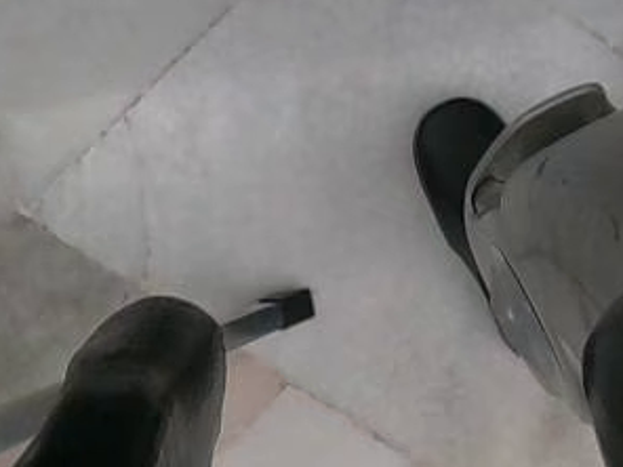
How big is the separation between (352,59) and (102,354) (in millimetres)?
510

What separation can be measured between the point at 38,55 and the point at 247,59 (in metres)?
0.144

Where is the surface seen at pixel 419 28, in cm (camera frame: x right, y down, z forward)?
(7.3, -13.4, 56.9)

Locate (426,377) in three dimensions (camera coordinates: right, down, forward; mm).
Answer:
(84, 106, 605)

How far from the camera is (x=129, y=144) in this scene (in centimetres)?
60.0

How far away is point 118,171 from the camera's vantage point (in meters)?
0.604

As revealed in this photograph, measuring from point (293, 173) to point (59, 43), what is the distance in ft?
0.596

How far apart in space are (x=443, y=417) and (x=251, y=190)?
0.215 meters

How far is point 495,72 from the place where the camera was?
56.8 cm

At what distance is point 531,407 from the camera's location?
1.967 feet

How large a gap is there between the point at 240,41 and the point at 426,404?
28.7 centimetres

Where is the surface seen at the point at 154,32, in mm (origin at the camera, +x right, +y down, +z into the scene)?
(-104, -134, 587)

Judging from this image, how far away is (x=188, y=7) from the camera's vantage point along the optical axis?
582mm

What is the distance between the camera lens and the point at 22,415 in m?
0.440

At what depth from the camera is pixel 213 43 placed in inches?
22.98

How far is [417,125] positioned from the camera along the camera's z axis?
57.8 centimetres

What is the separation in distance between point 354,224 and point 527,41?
167mm

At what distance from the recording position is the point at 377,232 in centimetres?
59.2
